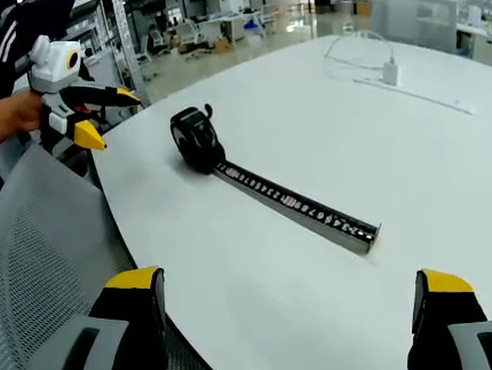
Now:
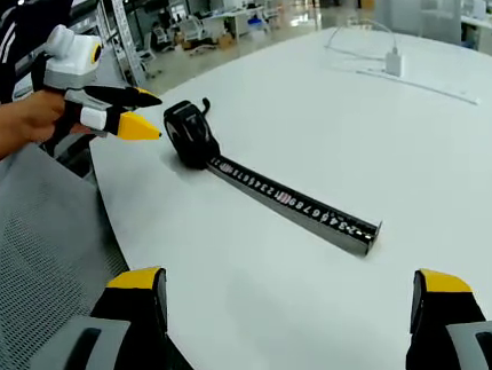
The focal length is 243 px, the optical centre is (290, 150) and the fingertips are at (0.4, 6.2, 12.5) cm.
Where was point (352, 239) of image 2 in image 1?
[355, 240]
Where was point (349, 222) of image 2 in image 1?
[351, 224]
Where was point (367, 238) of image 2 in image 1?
[368, 238]
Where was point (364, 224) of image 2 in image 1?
[365, 225]
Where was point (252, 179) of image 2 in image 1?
[258, 183]
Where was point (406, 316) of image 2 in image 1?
[408, 316]
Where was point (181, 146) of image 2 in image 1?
[187, 151]
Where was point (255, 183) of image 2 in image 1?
[262, 188]
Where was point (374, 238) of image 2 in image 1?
[375, 238]
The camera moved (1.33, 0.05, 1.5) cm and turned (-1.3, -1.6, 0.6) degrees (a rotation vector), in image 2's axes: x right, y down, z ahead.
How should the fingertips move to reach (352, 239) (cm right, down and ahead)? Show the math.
In image 1: (355, 240)
Lens distortion: small
Without the rotation = (355, 240) rotated by (1.3, 1.6, -0.6) degrees = (363, 234)
Shift in x = 363 - 352 = 11 px
Pixels from centre = 363 - 290 = 73 px
Depth = (focal length * move right - pixels from centre * move ahead) / shift = (243 * 1.33 - 73 * 1.5) / 11 = (323.19 - 109.5) / 11 = 213.69 / 11 = 19.4 cm
Right of the camera: about 5.3 cm
Down from the camera: about 7.7 cm
From the fingertips = (right, down, depth) - fingertips = (5.3, 7.7, 19.4) - (0.4, 6.2, 12.5) = (4.9, 1.5, 6.9) cm
Between the fingers? no
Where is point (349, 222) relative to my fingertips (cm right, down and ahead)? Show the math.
In image 1: (351, 224)
Lens distortion: small
Without the rotation = (351, 224) rotated by (1.3, 1.6, -0.6) degrees = (359, 218)
Shift in x = 359 - 349 = 10 px
Pixels from centre = 359 - 290 = 69 px
Depth = (focal length * move right - pixels from centre * move ahead) / shift = (243 * 1.33 - 69 * 1.5) / 10 = (323.19 - 103.5) / 10 = 219.69 / 10 = 22.0 cm
Right of the camera: about 5.6 cm
Down from the camera: about 6.9 cm
From the fingertips = (right, down, depth) - fingertips = (5.6, 6.9, 22.0) - (0.4, 6.2, 12.5) = (5.2, 0.7, 9.5) cm
Between the fingers? no
